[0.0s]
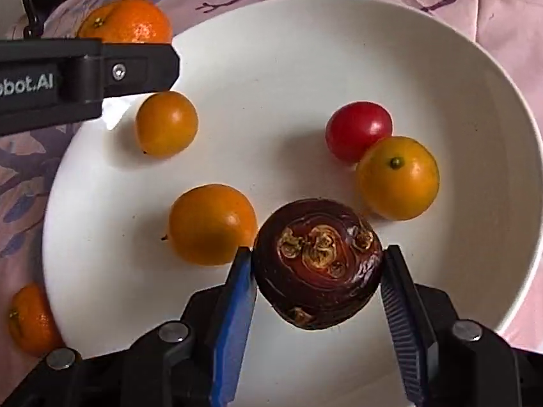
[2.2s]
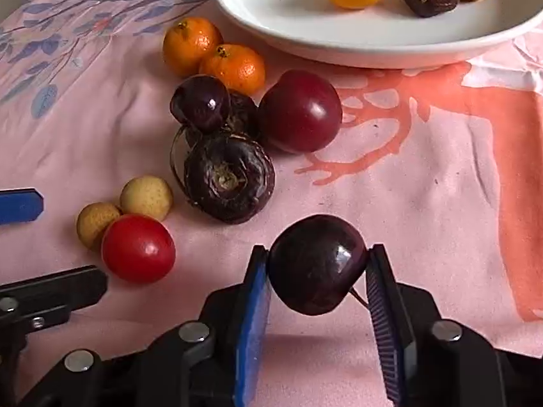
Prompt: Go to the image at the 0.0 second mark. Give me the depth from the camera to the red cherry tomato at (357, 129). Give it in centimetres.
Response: 18.2 centimeters.

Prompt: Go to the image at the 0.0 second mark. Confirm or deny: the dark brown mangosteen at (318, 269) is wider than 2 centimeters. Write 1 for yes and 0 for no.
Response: 1

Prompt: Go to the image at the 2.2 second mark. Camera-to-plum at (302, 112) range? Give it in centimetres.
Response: 17.4 centimeters.

